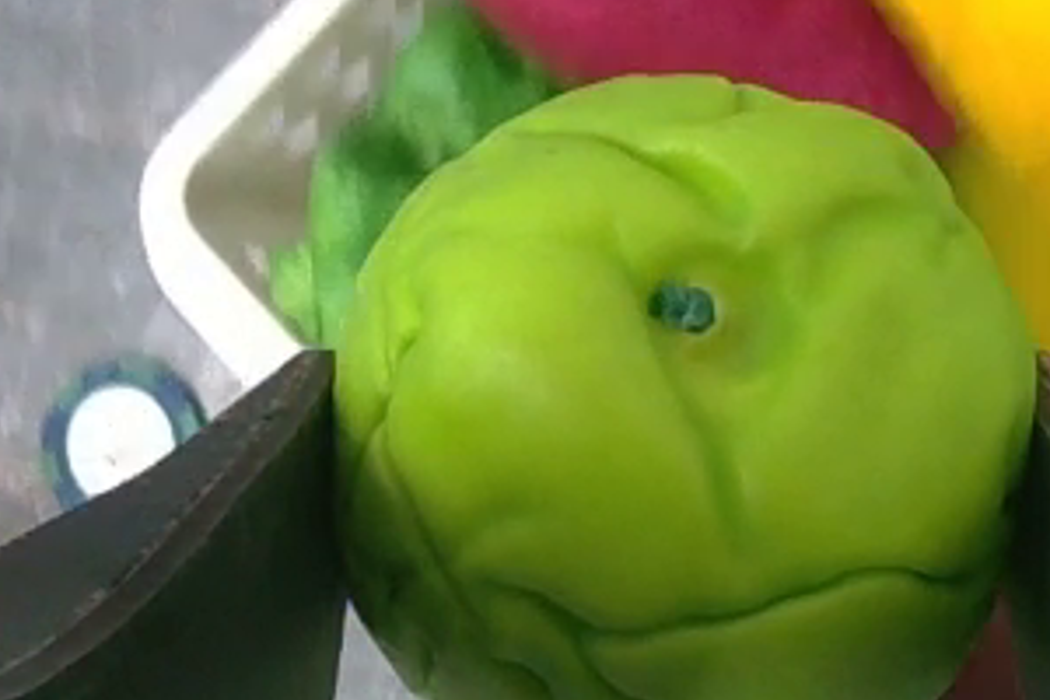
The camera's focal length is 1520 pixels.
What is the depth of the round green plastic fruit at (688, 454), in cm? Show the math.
True size ~ 5.6 cm
Edges: (338, 379), (1006, 523)
Size in pixels = sqrt((1006 - 338)**2 + (523 - 379)**2) = 683 px
Depth = focal length * true size / size in pixels = 1520 * 5.6 / 683 = 12.5 cm
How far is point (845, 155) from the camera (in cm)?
12.7
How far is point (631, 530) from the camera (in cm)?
11.1
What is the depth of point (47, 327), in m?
0.355
